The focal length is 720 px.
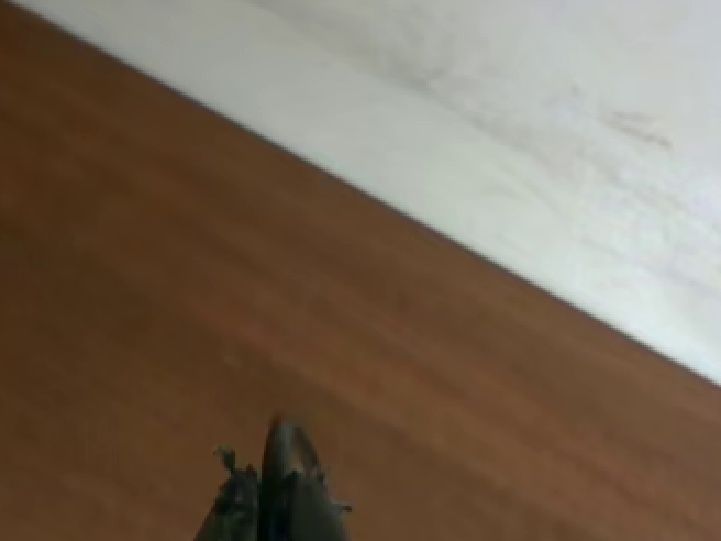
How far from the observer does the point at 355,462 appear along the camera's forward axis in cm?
46.0

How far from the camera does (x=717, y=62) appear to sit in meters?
0.352

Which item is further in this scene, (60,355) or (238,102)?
(238,102)

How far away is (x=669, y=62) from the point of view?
1.185 ft

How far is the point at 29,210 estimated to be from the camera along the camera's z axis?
464mm

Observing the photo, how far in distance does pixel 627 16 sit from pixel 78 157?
14.11 inches

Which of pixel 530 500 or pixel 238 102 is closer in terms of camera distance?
pixel 530 500

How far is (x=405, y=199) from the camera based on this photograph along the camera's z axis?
1.755ft

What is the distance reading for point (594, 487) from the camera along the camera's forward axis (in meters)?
0.500

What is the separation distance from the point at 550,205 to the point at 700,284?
108 mm

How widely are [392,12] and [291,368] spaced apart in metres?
0.230

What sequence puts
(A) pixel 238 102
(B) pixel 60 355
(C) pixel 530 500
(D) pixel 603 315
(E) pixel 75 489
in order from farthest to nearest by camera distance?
(D) pixel 603 315 > (A) pixel 238 102 > (C) pixel 530 500 > (B) pixel 60 355 > (E) pixel 75 489

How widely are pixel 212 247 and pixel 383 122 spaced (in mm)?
145

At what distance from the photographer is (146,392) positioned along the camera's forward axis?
439mm

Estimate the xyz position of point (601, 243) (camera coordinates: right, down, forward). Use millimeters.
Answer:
(157, -18, 489)

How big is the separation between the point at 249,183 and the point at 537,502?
0.295 metres

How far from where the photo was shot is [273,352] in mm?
473

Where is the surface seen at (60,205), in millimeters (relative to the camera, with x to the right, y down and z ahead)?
(-207, -45, 472)

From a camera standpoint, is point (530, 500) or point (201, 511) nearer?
point (201, 511)

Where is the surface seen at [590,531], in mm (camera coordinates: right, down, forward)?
(149, 171, 486)

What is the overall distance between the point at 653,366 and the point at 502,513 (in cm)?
17.1

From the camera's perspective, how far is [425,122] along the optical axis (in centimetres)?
46.1

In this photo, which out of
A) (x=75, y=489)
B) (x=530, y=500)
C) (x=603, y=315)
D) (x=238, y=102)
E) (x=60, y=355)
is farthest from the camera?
(x=603, y=315)
